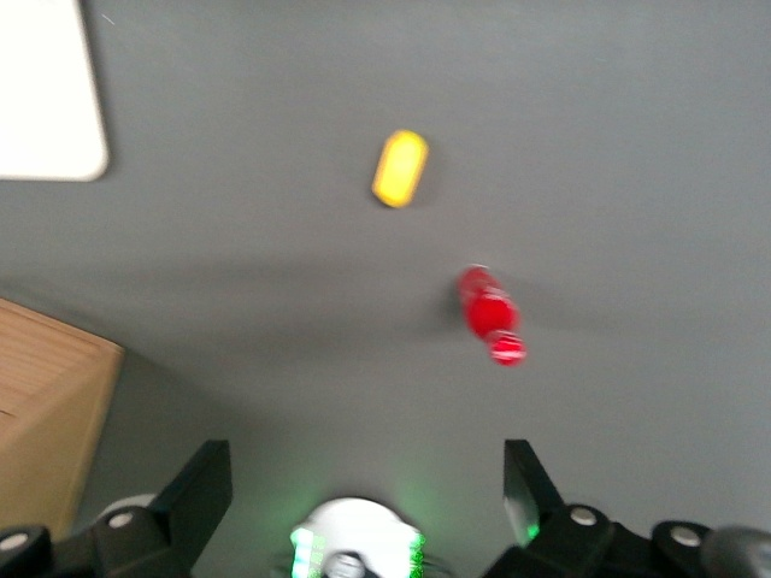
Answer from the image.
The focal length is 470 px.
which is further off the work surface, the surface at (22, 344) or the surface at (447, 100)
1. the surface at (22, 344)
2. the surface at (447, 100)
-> 1
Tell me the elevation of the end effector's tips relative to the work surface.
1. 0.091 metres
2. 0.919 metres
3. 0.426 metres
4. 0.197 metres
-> 3
